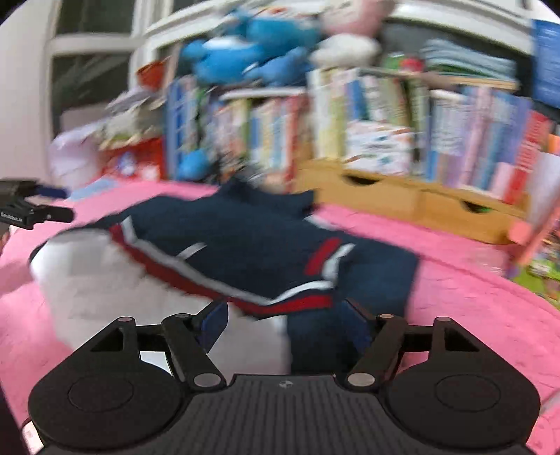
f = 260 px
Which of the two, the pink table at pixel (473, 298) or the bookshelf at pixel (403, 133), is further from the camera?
The bookshelf.

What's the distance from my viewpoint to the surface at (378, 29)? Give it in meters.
0.408 meters.

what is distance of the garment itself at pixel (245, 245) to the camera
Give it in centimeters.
32.0 centimeters.

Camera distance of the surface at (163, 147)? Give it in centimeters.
59.2 centimeters.

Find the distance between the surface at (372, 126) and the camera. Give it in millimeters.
423 millimeters.

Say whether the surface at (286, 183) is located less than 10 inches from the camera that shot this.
No.

